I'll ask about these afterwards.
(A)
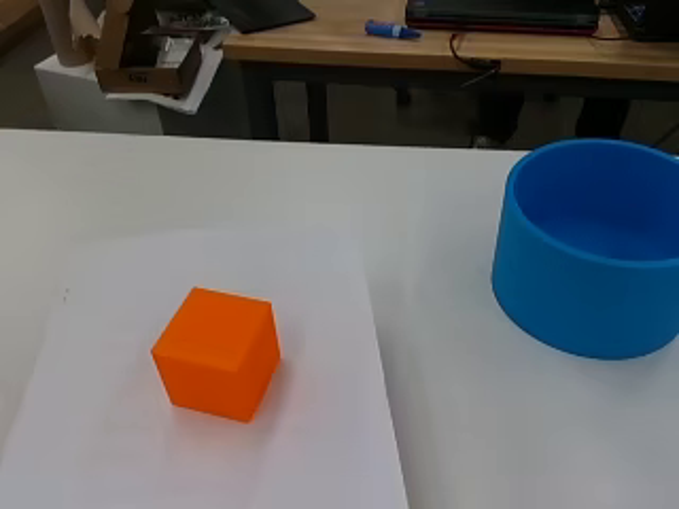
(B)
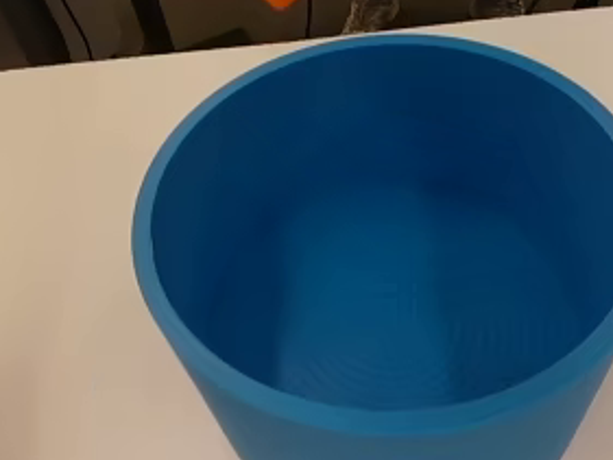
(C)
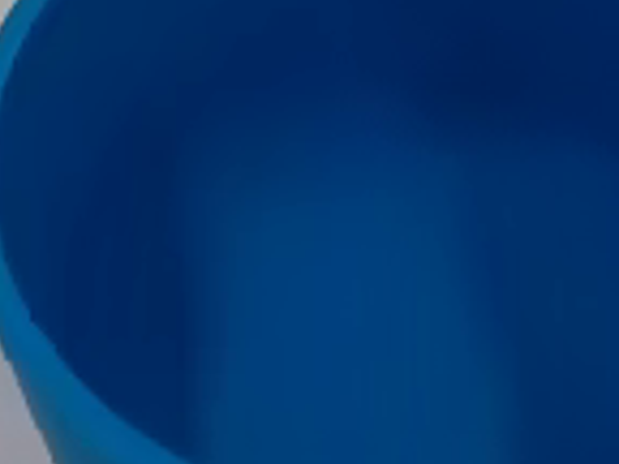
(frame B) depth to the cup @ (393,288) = 0.31 metres
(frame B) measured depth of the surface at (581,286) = 0.25 metres
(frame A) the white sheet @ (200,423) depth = 0.37 metres
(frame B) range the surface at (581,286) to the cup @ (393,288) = 0.09 metres
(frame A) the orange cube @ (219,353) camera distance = 0.35 metres
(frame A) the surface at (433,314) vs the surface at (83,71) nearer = the surface at (433,314)
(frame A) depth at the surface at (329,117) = 2.43 metres
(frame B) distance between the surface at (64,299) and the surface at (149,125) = 0.12 metres
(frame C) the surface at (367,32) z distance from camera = 0.32 metres
